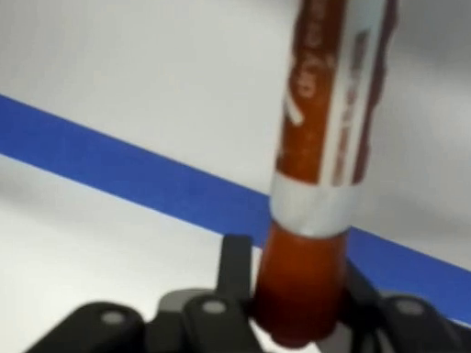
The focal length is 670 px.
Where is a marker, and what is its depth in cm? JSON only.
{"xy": [329, 74], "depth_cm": 12.0}
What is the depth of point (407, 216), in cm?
18.5
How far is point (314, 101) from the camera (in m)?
0.124
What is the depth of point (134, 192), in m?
0.197
